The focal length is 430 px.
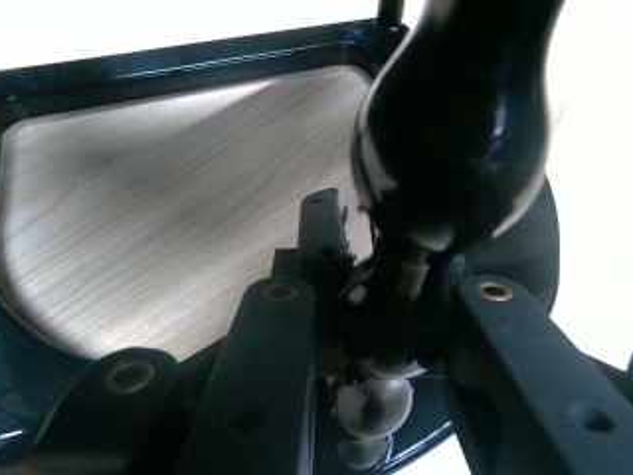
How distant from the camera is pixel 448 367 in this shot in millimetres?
79

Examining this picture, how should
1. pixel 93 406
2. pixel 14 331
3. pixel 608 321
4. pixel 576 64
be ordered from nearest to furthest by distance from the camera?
pixel 93 406
pixel 14 331
pixel 608 321
pixel 576 64

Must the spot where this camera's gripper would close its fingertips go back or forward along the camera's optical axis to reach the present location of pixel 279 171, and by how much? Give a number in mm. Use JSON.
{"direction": "forward", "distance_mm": 86}

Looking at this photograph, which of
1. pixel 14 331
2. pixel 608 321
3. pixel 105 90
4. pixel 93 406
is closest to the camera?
pixel 93 406

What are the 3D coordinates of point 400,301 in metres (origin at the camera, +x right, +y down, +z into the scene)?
(0.015, 0.011, 0.075)

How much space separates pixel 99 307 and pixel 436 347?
0.393 ft

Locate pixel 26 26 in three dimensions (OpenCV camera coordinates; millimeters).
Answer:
(-186, -135, 280)

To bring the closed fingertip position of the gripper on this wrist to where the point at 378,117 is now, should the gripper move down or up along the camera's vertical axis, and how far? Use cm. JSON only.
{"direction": "up", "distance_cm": 1.9}

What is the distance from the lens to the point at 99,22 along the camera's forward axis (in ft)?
0.940

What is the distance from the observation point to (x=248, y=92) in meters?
0.238

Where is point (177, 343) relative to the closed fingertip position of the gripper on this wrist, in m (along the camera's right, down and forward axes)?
(-0.059, 0.033, 0.030)

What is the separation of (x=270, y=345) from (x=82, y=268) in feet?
0.409

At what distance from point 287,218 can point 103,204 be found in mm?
77

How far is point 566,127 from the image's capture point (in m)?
0.220

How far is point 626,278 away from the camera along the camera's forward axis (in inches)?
6.27

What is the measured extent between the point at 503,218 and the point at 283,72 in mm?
216

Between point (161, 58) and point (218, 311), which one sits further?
point (161, 58)

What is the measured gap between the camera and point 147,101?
0.227 meters

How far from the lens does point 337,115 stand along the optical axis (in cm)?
22.4

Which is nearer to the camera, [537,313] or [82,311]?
[537,313]

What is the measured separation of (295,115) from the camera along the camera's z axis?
224 mm

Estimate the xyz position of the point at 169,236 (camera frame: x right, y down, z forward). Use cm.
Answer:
(-5.8, 0.0, 17.0)

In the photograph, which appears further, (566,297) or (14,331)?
(566,297)

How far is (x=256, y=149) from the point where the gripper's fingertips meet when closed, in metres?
0.113

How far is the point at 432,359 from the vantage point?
0.080 metres

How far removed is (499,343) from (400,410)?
3.7 centimetres

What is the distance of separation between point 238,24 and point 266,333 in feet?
0.906
